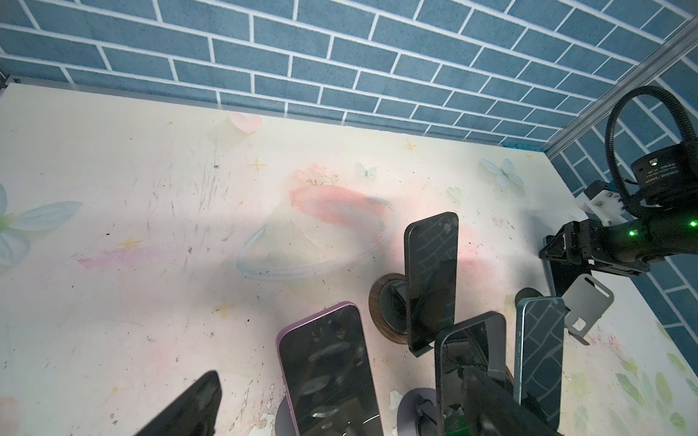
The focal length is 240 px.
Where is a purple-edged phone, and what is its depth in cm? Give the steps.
Location: (324, 370)
Opposite edges: (284, 383), (370, 367)
Size in pixels = √((370 - 284)² + (383 - 367)²) = 87 px
True size ≈ 7.2 cm
Distance = focal length × true size / size in pixels = 240 × 7.2 / 87 = 19.9 cm
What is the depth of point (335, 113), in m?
0.526
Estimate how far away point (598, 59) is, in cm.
51.8
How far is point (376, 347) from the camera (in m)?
0.323
